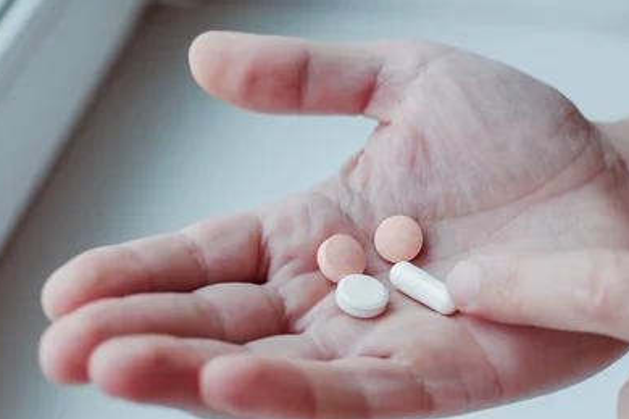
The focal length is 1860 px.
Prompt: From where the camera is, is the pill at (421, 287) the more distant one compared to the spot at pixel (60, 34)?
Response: No

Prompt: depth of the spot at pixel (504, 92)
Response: 47.4 centimetres

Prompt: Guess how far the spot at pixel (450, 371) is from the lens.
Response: 41.5 centimetres

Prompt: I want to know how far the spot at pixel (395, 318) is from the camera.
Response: 42.6 centimetres

